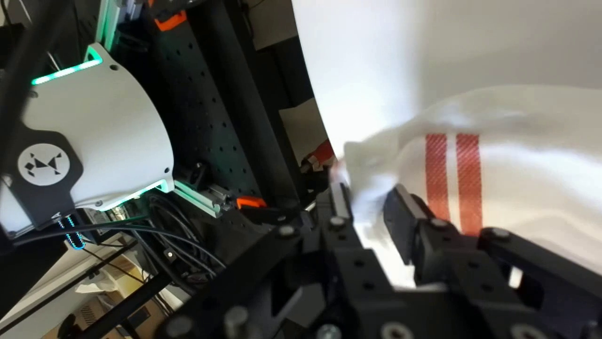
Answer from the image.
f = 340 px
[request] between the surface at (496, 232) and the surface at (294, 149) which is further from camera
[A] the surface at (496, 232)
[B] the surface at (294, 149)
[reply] B
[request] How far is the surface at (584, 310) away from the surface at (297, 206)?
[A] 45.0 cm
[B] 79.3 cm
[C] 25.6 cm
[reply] C
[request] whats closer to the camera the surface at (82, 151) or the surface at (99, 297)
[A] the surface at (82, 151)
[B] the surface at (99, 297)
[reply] A
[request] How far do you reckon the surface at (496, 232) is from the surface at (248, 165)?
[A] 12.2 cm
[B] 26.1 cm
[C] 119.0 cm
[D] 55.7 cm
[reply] B
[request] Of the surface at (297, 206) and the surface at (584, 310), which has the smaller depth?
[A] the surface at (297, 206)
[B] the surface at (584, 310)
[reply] B
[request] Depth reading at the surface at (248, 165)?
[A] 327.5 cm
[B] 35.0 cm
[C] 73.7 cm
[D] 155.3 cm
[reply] B
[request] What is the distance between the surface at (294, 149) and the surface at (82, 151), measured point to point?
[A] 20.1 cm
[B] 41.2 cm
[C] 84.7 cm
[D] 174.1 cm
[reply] A
